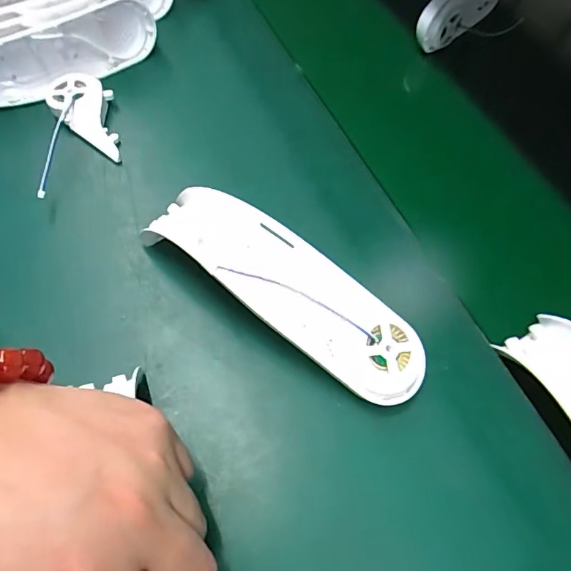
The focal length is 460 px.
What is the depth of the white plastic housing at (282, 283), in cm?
28.3
